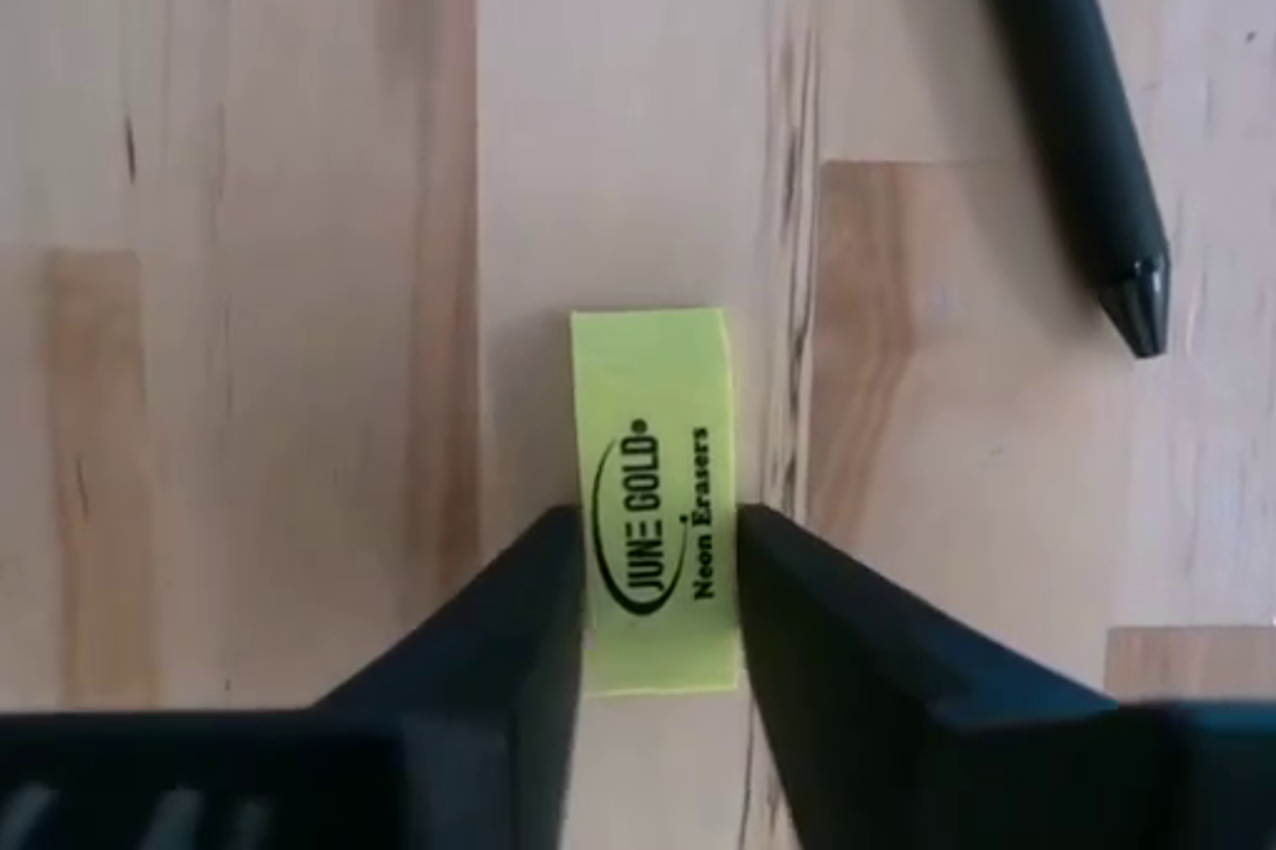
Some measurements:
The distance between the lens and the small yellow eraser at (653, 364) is 0.09 meters.
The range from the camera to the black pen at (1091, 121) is 0.09 meters.
